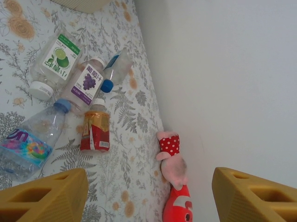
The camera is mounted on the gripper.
Tell me how wide the loose plastic bottle located at (95, 131) is.
A) 0.06 meters
B) 0.01 meters
C) 0.03 meters
A
distance camera the loose plastic bottle located at (95, 131)
A) 1.33 meters
B) 0.60 meters
C) 0.89 meters
D) 0.40 meters
D
